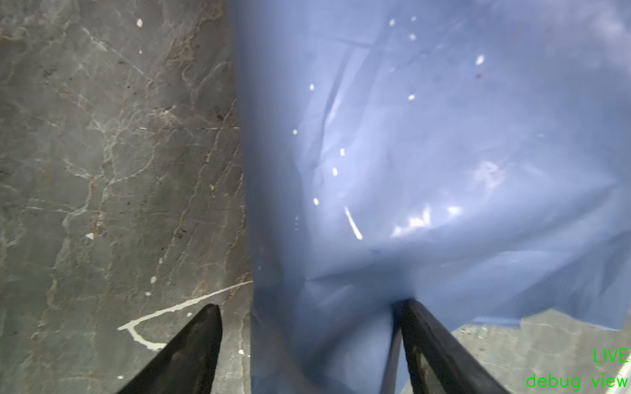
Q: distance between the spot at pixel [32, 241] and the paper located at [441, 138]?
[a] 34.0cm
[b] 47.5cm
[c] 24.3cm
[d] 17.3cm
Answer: d
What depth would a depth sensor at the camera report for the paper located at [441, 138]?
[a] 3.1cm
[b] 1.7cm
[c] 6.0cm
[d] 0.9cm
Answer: c
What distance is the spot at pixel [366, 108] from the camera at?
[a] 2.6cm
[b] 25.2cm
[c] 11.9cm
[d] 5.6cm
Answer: d
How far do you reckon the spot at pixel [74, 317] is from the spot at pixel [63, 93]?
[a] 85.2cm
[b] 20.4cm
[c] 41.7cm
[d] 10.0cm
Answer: d
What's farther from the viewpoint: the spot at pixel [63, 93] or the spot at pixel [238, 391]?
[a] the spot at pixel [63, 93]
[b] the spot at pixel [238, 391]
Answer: b
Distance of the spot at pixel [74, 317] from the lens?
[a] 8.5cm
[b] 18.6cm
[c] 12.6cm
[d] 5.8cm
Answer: c
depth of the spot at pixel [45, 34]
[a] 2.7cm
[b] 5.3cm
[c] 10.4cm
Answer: c
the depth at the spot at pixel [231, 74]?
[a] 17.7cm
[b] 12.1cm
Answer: b
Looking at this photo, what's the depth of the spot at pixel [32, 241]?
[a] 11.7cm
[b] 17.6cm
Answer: a
